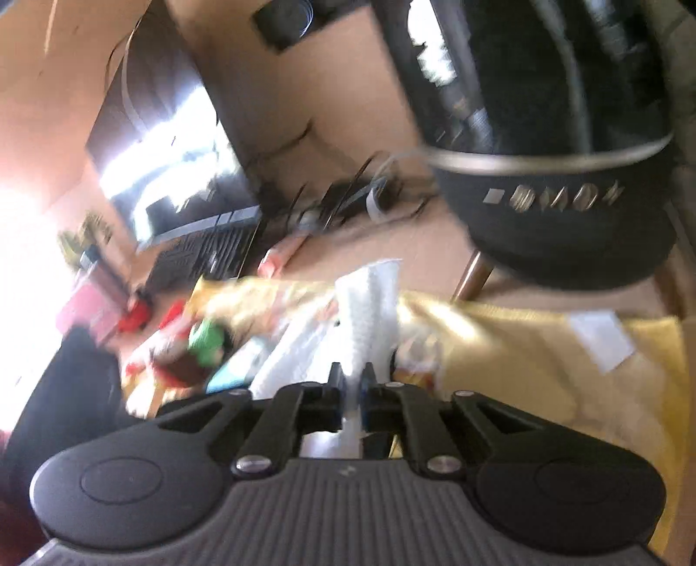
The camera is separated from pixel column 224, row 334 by 38.1 centimeters.
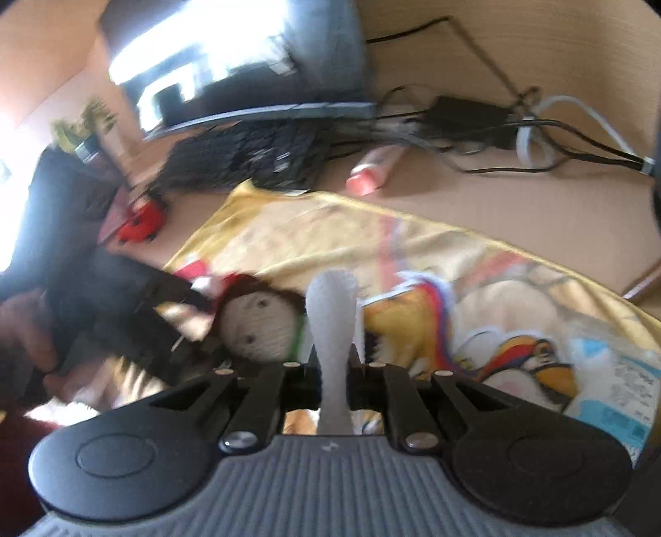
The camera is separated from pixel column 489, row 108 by 31.2 centimeters.
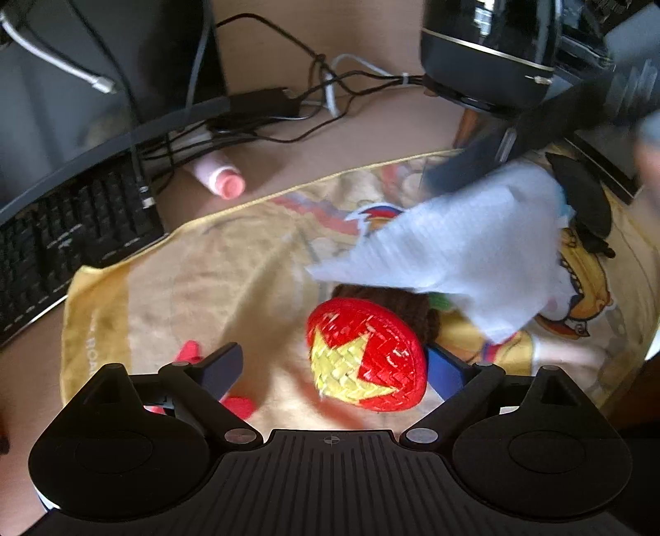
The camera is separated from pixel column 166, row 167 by 32.9 centimeters.
